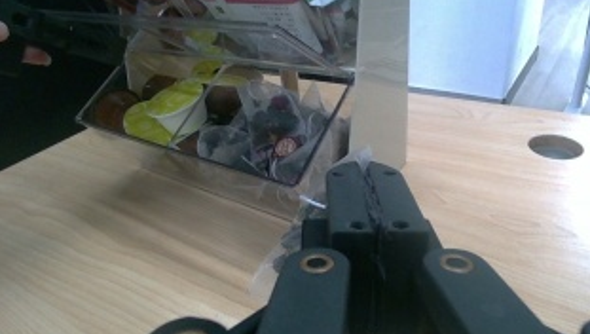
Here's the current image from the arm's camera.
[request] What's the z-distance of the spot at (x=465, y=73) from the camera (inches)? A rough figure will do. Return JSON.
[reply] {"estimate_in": 72}
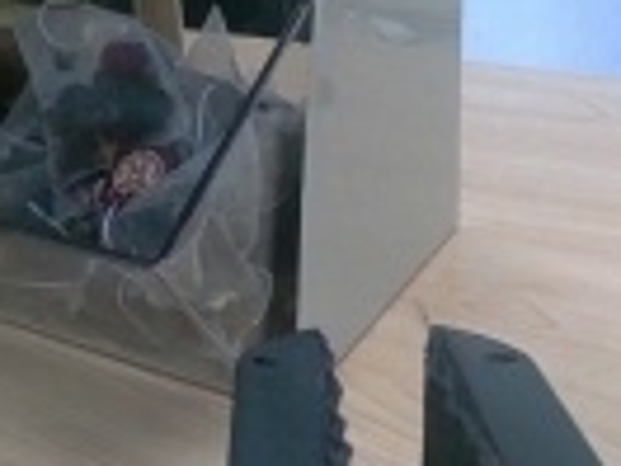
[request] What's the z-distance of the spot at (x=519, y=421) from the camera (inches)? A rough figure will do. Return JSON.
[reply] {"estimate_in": 3}
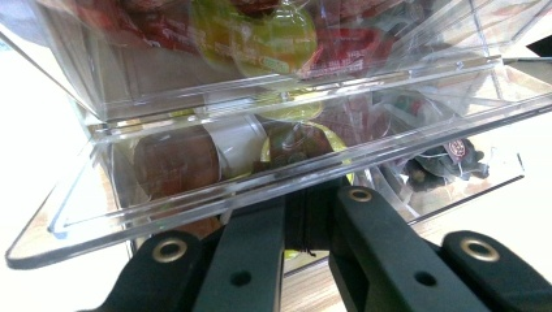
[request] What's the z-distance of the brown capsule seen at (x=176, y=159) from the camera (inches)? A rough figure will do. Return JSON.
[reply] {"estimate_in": 6}
